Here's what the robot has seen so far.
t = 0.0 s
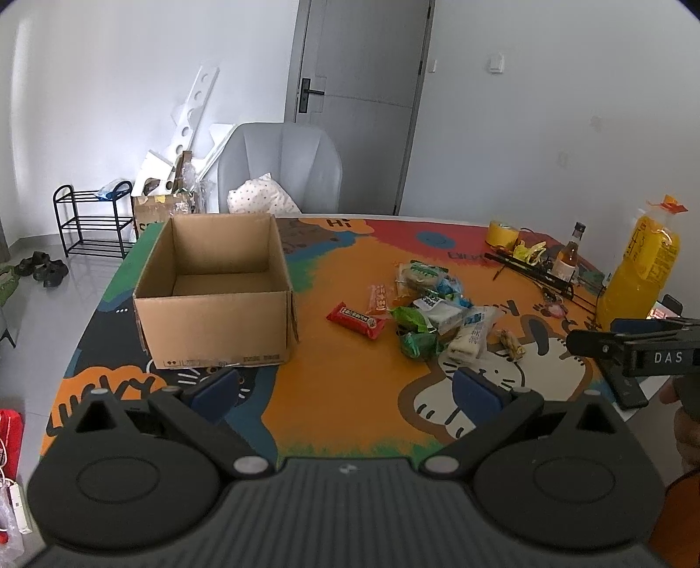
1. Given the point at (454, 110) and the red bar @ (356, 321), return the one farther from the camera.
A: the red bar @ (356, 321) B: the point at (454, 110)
B
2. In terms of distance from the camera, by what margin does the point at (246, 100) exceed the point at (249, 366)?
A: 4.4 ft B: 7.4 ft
A
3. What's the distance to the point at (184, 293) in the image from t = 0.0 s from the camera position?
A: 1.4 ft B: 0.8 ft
A
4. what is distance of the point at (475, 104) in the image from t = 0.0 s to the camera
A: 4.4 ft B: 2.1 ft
A
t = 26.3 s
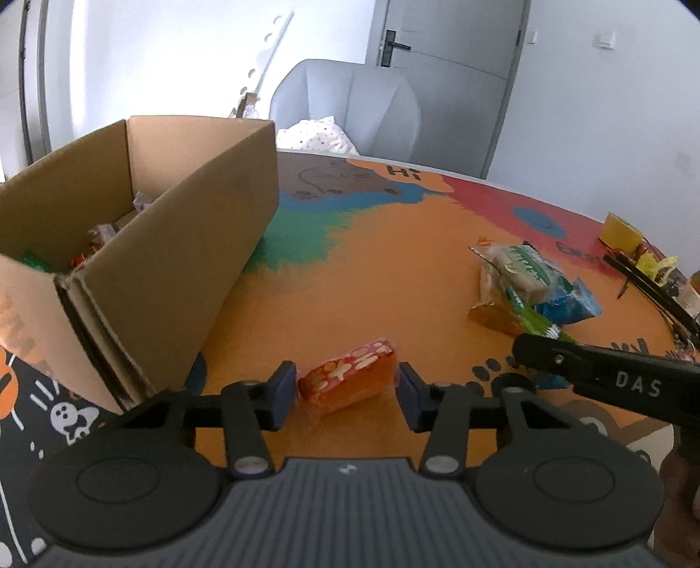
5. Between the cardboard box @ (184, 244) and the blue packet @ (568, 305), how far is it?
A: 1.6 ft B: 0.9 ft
B
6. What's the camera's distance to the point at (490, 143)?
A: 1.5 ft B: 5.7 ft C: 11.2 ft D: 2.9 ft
B
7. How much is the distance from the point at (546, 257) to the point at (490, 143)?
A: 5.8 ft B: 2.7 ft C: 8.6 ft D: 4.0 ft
A
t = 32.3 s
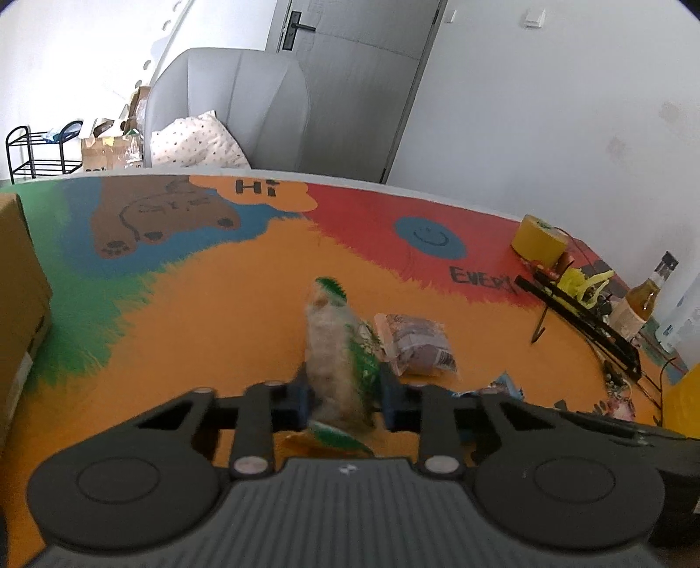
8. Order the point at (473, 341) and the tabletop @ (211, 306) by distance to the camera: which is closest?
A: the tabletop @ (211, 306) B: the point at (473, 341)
A
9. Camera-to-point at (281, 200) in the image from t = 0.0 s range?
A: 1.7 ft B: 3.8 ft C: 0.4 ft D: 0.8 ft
B
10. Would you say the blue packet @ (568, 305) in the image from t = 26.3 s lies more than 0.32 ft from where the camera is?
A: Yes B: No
A
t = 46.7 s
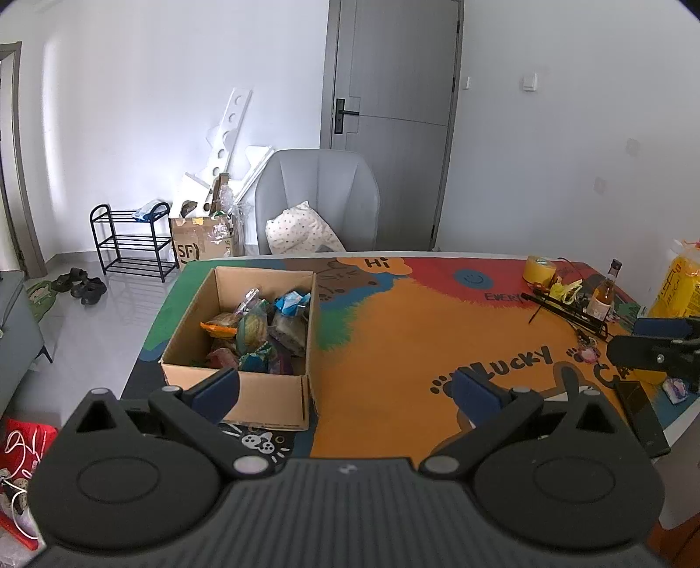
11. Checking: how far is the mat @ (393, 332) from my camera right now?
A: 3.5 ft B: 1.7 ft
B
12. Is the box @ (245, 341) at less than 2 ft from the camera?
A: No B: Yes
B
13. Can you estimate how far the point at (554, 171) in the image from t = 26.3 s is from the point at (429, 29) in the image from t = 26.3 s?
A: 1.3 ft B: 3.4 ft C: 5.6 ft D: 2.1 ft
B
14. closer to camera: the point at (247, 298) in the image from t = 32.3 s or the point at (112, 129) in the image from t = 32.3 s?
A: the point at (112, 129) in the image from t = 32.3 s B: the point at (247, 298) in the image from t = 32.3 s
B
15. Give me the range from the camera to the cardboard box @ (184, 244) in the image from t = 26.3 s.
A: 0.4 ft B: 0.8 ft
A
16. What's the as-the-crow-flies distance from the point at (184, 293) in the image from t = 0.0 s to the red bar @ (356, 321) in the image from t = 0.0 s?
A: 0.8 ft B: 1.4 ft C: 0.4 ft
A
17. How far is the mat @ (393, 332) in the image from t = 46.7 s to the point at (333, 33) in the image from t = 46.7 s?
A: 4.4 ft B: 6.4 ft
B
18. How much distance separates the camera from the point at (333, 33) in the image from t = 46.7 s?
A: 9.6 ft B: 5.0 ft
B
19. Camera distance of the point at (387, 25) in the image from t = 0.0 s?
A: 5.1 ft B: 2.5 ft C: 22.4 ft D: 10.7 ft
A
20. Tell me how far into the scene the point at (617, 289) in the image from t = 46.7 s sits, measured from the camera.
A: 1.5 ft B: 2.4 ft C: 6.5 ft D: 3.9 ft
B
